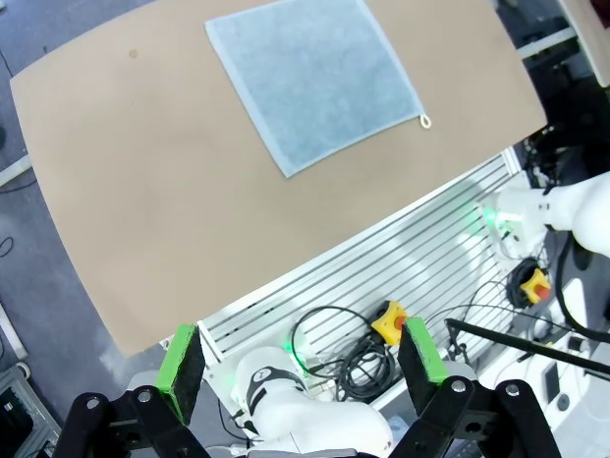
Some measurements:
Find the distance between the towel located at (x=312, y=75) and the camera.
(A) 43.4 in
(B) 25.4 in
(B) 25.4 in
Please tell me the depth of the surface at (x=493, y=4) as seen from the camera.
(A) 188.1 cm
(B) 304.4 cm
(A) 188.1 cm
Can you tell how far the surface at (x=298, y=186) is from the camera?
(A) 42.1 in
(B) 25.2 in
(B) 25.2 in
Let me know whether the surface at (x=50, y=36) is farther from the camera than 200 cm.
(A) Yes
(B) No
(B) No
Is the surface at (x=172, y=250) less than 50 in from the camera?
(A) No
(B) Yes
(B) Yes
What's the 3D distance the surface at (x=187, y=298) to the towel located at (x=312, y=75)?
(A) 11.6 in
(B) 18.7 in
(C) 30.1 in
(B) 18.7 in
